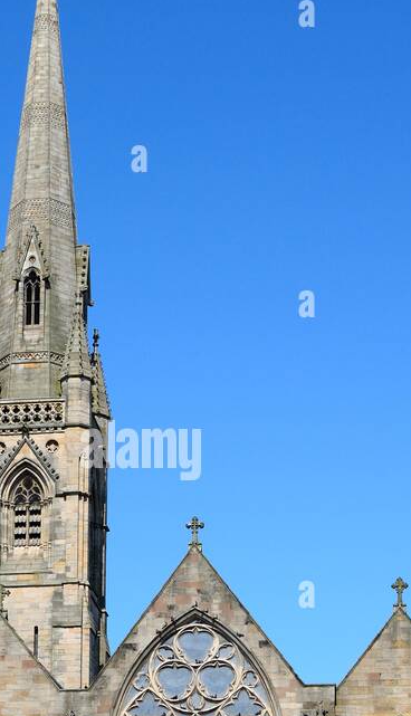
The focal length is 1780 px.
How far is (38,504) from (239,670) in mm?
30777

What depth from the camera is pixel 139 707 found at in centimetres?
4493

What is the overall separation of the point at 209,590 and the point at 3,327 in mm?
35493

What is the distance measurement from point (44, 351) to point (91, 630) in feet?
43.3

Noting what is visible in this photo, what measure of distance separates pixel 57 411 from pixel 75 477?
10.8ft

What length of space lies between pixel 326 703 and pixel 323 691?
0.32 metres

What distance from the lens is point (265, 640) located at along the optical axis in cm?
4490

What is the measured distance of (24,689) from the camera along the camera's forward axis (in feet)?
149

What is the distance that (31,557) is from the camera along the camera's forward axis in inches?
2878

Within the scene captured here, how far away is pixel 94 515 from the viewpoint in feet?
249

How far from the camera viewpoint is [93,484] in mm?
76065

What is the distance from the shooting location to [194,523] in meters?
46.2

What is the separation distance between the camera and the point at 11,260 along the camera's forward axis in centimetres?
7916

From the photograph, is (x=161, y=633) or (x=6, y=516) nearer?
(x=161, y=633)

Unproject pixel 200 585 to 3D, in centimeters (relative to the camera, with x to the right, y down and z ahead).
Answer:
(-12, 583, 4548)

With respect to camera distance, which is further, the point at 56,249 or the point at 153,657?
the point at 56,249

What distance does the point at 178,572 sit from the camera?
150 ft

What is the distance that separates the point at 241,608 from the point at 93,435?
102 feet

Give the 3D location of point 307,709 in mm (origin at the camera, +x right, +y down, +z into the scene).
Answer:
(2553, 8736, 43965)

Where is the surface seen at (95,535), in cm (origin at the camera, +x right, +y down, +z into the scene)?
(-469, 756, 7570)

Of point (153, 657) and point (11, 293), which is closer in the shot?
point (153, 657)
